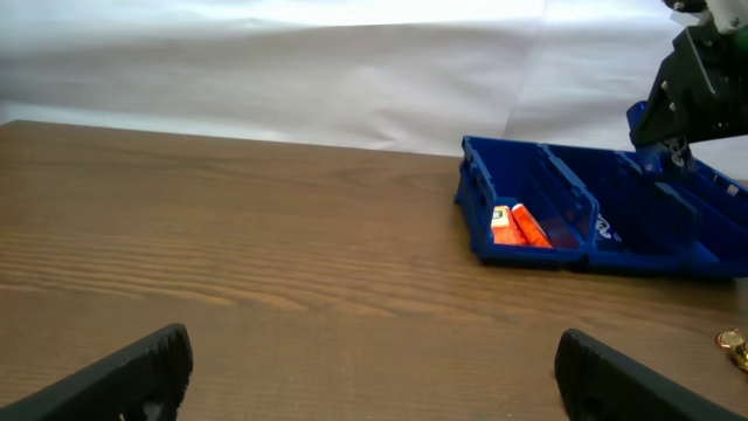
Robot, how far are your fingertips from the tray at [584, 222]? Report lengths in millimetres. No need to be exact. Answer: Something like 341 millimetres.
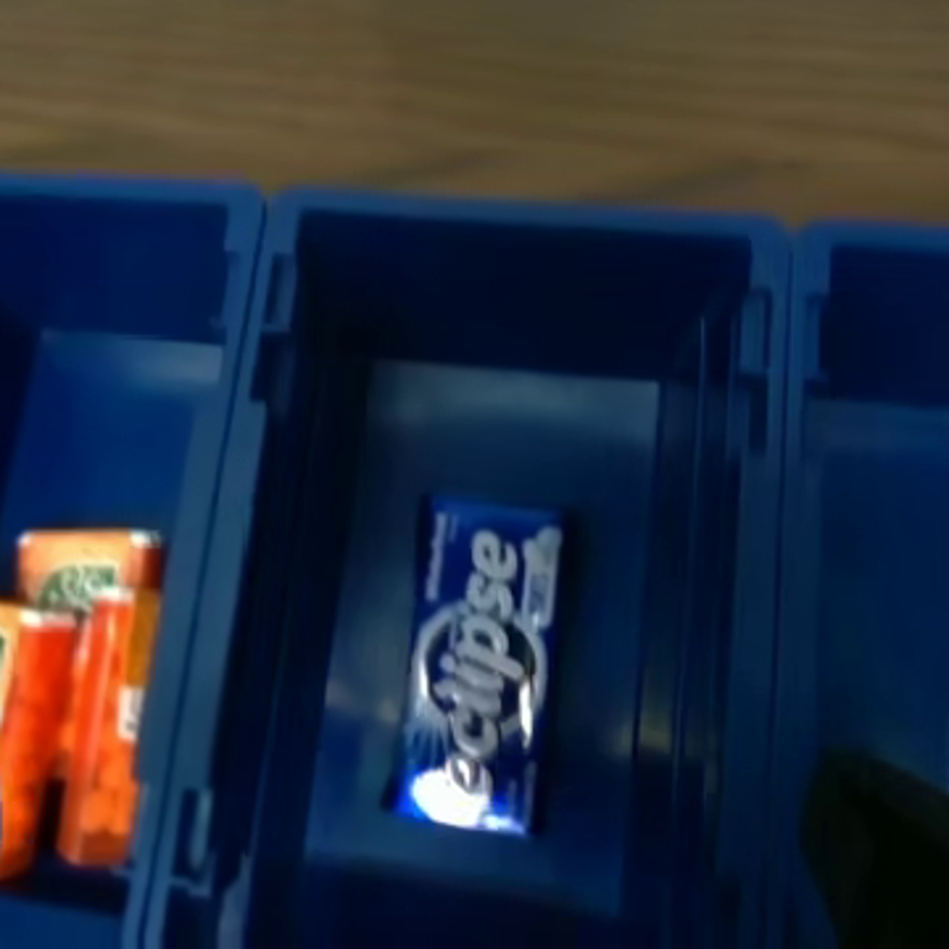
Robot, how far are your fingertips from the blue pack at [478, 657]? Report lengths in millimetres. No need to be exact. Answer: Something like 108 millimetres.
